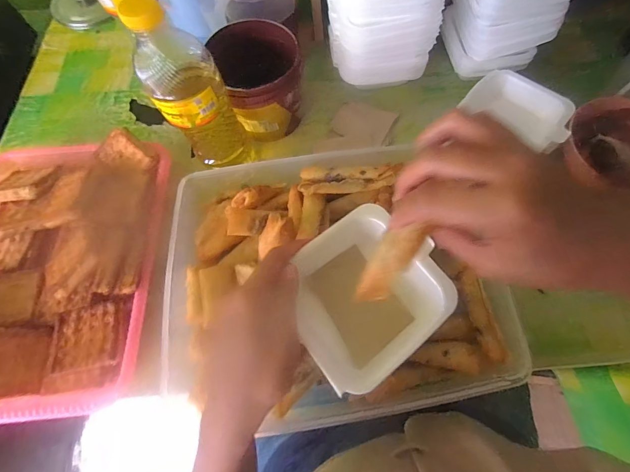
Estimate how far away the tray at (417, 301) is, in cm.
30.8
